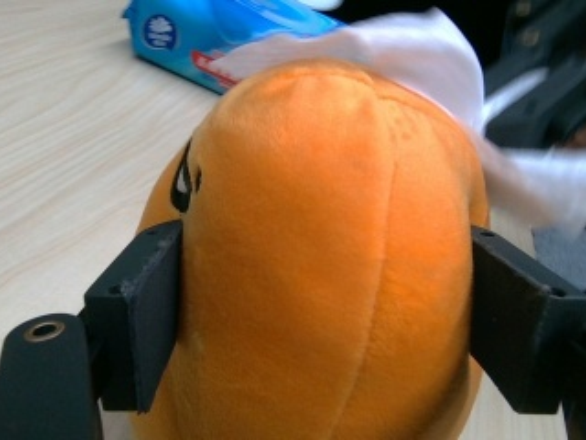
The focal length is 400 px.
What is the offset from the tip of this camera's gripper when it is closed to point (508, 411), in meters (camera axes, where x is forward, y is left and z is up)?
(0.083, -0.098, -0.087)

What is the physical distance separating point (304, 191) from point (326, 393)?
36 millimetres

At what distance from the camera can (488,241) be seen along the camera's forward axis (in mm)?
85

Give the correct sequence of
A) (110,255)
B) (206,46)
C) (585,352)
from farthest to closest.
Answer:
(206,46) → (110,255) → (585,352)

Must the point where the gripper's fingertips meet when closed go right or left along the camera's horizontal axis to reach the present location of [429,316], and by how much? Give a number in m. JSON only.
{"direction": "right", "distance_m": 0.019}

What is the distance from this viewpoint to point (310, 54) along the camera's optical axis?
9.1 cm

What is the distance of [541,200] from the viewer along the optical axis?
0.113 meters

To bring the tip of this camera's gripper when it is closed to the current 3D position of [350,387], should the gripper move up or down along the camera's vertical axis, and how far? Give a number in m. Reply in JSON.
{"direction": "down", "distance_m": 0.023}

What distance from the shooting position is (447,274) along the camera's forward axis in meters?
0.075

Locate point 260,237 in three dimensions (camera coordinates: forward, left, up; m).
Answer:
(0.072, 0.006, -0.003)

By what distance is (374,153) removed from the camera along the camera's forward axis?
73 millimetres

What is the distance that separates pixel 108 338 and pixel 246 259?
2.6cm

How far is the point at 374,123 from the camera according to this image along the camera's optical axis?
0.076 metres

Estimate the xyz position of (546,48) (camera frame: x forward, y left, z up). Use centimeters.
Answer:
(13.0, -8.2, 5.5)

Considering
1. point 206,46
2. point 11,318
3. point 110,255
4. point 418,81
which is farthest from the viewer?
point 206,46

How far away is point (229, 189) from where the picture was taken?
0.075 m

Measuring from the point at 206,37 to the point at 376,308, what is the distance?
29.7cm

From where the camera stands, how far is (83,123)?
0.259 meters

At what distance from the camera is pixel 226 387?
0.074m

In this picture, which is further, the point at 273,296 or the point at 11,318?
the point at 11,318

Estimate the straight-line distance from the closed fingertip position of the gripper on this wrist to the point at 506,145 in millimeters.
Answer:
60

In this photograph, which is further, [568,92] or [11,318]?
[11,318]

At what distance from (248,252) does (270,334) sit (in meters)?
0.015

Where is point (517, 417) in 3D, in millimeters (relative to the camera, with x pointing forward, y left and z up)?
(195, -108, -95)

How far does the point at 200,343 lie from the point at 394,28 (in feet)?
0.256

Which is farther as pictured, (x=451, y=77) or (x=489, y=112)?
(x=489, y=112)

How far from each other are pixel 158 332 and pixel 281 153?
0.040m
